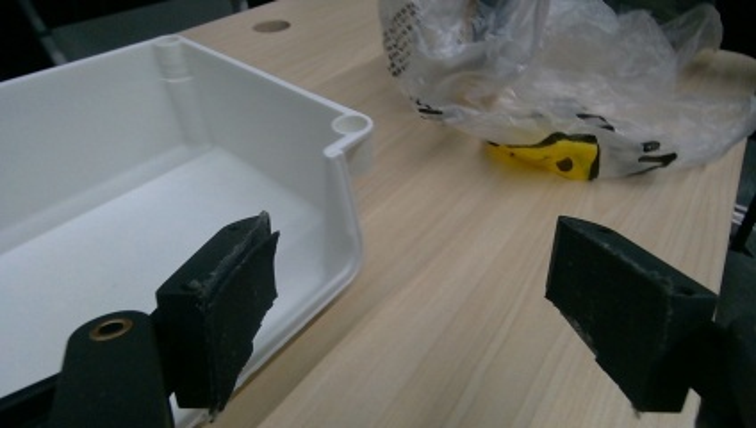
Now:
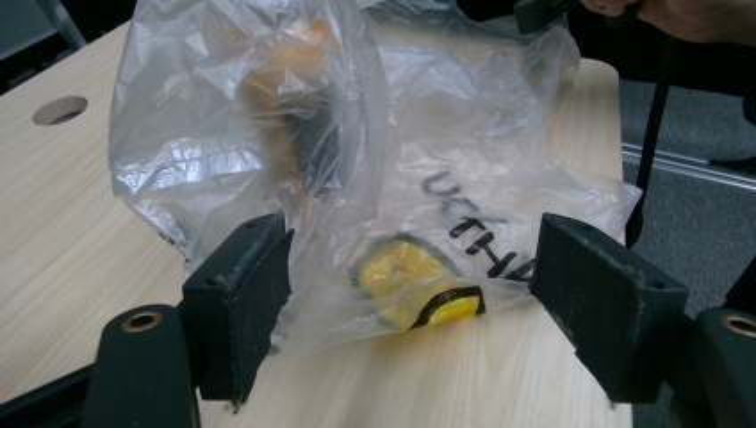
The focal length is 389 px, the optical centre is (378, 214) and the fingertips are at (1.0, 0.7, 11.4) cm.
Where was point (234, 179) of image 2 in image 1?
out of view
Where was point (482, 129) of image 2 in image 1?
[614, 70]
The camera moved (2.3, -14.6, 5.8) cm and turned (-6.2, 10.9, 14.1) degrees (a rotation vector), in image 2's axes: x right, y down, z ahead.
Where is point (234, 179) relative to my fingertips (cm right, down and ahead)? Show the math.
In image 1: out of view, so can't triangulate
Depth ≈ 14.3 cm
Right of the camera = (x - centre x) * depth / focal length = (234 - 378) * 14.3 / 389 = -5.3 cm
Down from the camera = (y - centre y) * depth / focal length = (179 - 214) * 14.3 / 389 = -1.3 cm
Offset = (right, down, depth) - fingertips = (-5.3, -1.3, 14.3) - (1.0, 0.7, 11.4) = (-6.3, -2.0, 2.9) cm
Would closing now pinch that exact spot? no
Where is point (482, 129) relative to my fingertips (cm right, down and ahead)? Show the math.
In image 1: (614, 70)
Lens distortion: small
Without the rotation = (614, 70) rotated by (6.2, -10.9, -14.1) degrees = (488, -9)
Shift in y = -9 - 129 = -138 px
Pixels from centre = -9 - 214 = -223 px
Depth = (focal length * move down - pixels from centre * move ahead) / shift = (389 * (-14.6) - (-223) * 5.8) / (-138) = (-5679.4 - (-1293.4)) / (-138) = -4386 / (-138) = 31.8 cm
Right of the camera = (x - centre x) * depth / focal length = (482 - 378) * 31.8 / 389 = 8.5 cm
Down from the camera = (y - centre y) * depth / focal length = (129 - 214) * 31.8 / 389 = -6.9 cm
Offset = (right, down, depth) - fingertips = (8.5, -6.9, 31.8) - (1.0, 0.7, 11.4) = (7.5, -7.6, 20.4) cm
Would closing now pinch that exact spot? no
